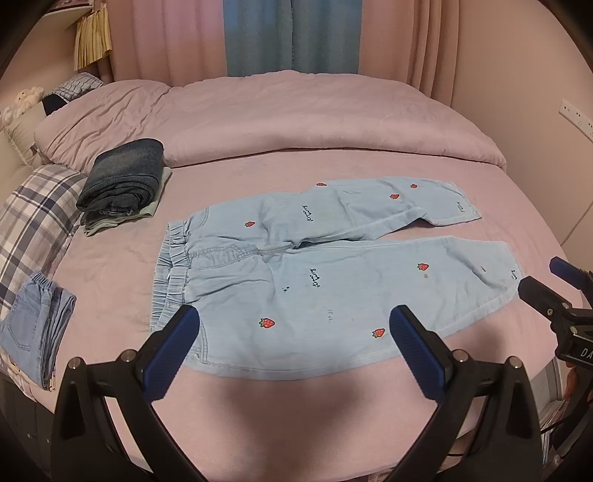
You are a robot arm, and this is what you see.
Between the point at (x=402, y=92) and the pink bed at (x=111, y=267), the distance is 1279 millimetres.
The image puts the bunched pink duvet at (x=297, y=119) at a depth of 535 millimetres.
The bunched pink duvet at (x=297, y=119) and the point at (x=131, y=96) are 787 millimetres apart.
From the viewpoint of this photo, the pink bed at (x=111, y=267) is 340 millimetres away.
The point at (x=439, y=178) and the point at (x=192, y=223) are 590 millimetres apart.
The point at (x=329, y=396) and the point at (x=311, y=330) are 89 millimetres apart.
The camera's distance to the point at (x=311, y=330) comes out to 279 millimetres.
For the point at (x=439, y=178) versus the point at (x=190, y=297), closer to the camera is the point at (x=190, y=297).
